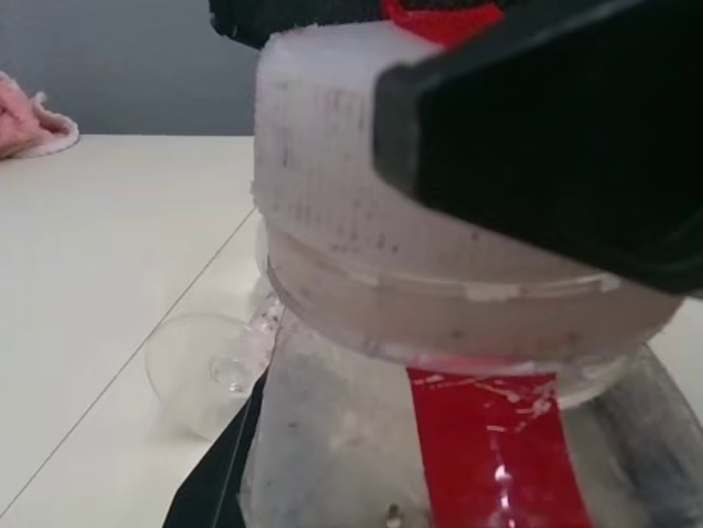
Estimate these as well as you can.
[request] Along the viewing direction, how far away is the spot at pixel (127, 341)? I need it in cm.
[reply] around 32 centimeters
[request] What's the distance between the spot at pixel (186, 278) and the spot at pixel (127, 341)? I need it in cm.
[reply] around 7 centimeters
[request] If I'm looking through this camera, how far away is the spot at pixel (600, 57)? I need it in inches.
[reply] around 2 inches
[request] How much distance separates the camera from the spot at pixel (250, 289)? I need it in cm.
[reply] around 36 centimeters
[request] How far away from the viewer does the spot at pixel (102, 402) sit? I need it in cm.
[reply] around 28 centimeters
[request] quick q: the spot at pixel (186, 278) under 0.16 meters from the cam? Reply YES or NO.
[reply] NO
